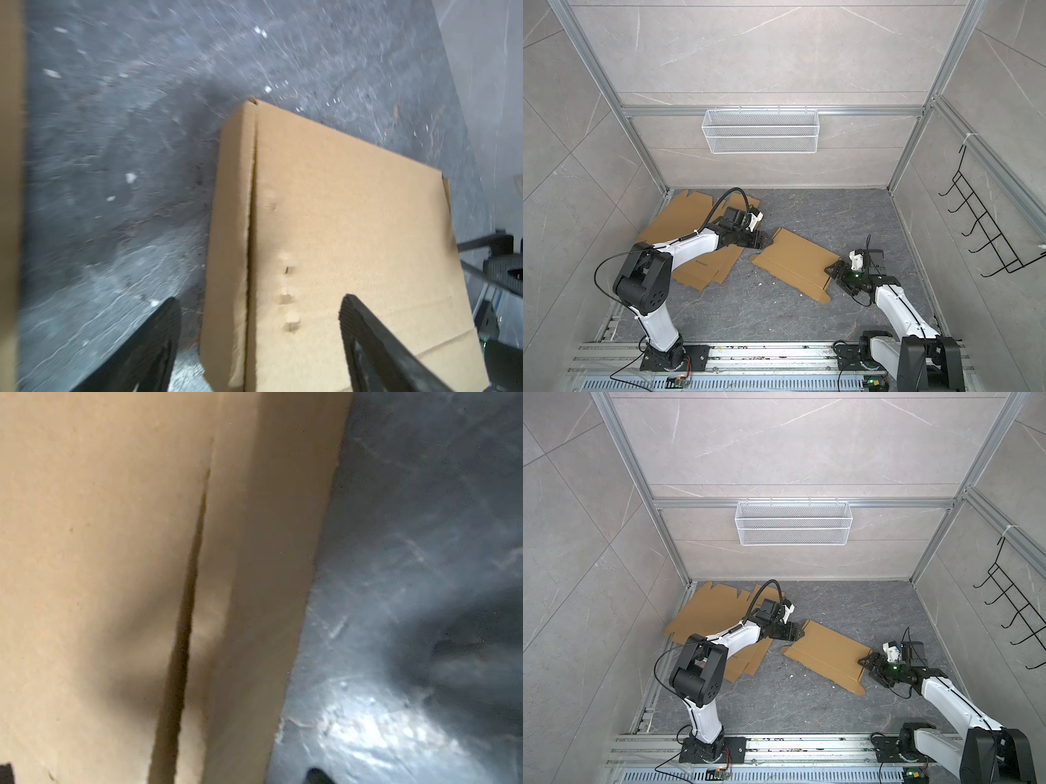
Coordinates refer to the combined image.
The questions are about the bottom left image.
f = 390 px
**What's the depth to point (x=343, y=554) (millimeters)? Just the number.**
121

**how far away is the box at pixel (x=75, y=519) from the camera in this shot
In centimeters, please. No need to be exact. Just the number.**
10

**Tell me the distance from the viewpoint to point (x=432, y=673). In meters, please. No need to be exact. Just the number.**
0.12

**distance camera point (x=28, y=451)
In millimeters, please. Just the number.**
105

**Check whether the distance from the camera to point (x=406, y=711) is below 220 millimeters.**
yes

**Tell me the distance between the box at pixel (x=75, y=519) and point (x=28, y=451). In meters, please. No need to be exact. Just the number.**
0.03

